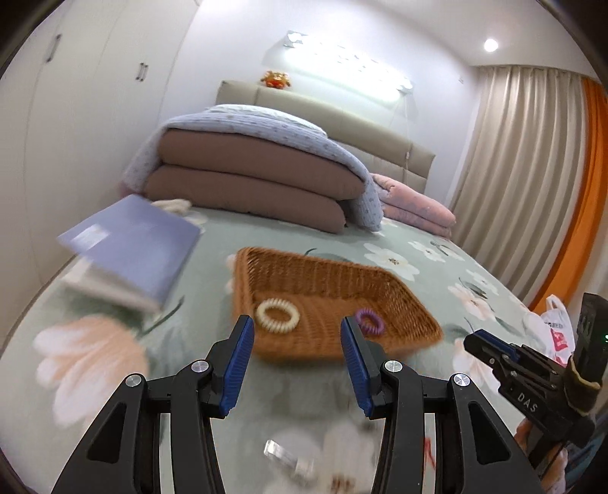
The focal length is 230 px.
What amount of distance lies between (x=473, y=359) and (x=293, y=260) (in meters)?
0.406

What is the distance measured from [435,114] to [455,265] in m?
1.757

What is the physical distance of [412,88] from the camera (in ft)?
5.073

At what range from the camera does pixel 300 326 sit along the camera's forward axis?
0.980 ft

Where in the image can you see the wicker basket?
(399, 289)

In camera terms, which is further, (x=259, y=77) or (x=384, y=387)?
(x=259, y=77)

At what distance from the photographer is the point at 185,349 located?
227 mm

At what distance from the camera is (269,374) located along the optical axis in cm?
23.8

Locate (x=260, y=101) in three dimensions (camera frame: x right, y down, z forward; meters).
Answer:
(-0.274, -1.123, 1.377)

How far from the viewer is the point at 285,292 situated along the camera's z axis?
364mm

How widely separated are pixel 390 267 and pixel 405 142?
5.276ft

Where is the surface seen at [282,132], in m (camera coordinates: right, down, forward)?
(-0.047, -0.351, 0.581)

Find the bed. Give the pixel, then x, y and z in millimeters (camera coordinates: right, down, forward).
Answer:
(437, 274), at (472, 49, 702)

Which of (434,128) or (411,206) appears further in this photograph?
(434,128)

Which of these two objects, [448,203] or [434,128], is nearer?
[434,128]

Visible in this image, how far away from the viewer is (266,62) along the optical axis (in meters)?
1.359

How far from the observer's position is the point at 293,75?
1448 millimetres

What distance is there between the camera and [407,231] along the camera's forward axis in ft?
3.770

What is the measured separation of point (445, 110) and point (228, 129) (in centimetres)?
230.5
